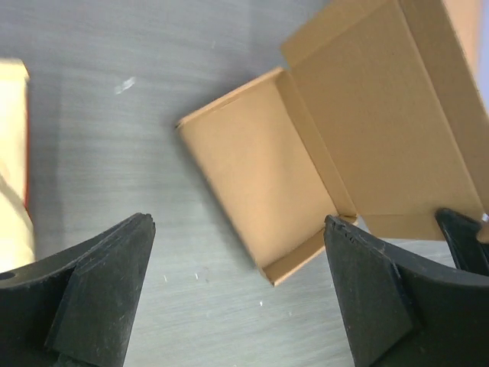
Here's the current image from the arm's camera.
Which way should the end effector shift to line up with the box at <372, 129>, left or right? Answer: Right.
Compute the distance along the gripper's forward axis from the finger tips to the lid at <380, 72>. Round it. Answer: 6 in.
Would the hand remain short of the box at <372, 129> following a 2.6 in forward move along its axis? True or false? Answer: True.
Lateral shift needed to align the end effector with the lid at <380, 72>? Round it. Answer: Right: 5 in.
